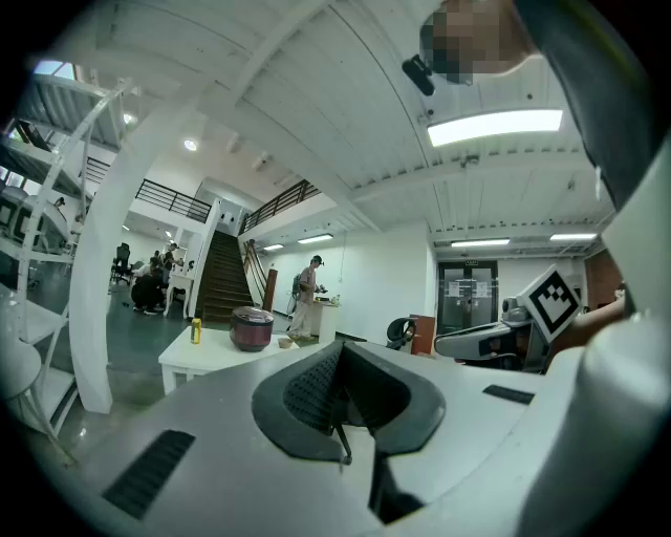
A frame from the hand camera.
- Tell me the distance from the viewpoint to the rice cooker at x=253, y=328. Tell me briefly.
- Approximately 76cm.
- Quick check: how far is the surface at x=425, y=243 from the rice cooker at x=253, y=328? Tell me briefly.
- It's about 300cm.
- In the actual world, the staircase at x=222, y=278 is how far from the surface at x=307, y=178? Tell me briefly.
- About 341cm.
- What is the depth value of the surface at x=388, y=211? Tell me briefly.
- 285cm, roughly.
- how far away is the staircase at x=222, y=278 from the camera in this shot
Tell me briefly.
- Looks like 358cm.
